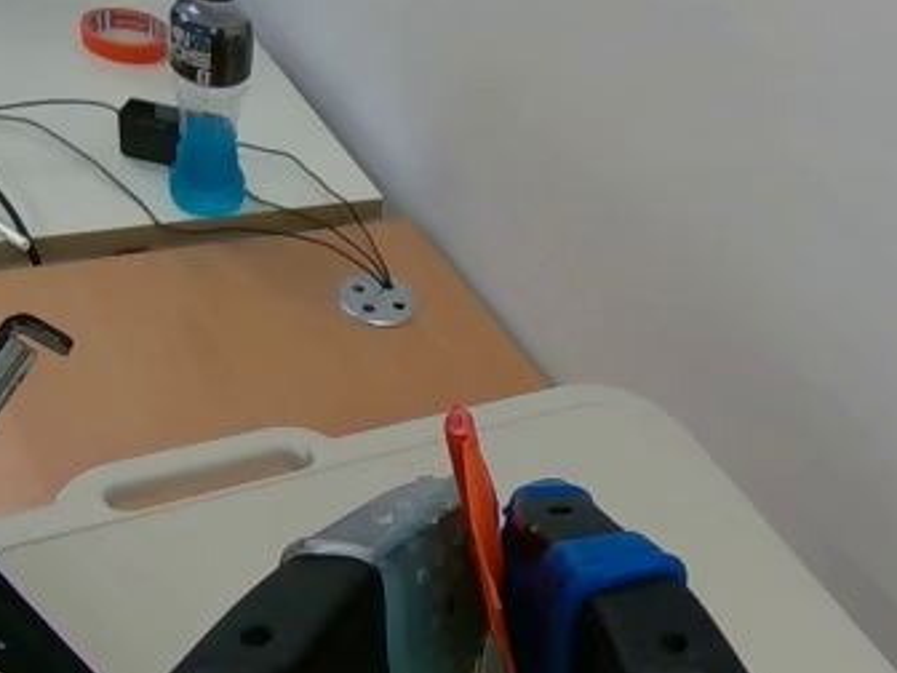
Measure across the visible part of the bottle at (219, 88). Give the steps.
Physical size ≈ 5.6 cm
Opposite edges: (177, 88), (244, 88)
Size in the image = 244 − 177 = 67 px
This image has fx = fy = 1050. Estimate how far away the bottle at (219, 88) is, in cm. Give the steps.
Distance from the camera = focal length × physical size / size in the image = 1050 × 5.6 / 67 = 87.8 cm
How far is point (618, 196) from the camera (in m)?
0.823
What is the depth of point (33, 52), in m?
1.061
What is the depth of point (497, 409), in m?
0.591
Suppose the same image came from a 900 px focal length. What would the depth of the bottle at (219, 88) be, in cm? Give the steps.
Distance from the camera = focal length × physical size / size in the image = 900 × 5.6 / 67 = 75.2 cm
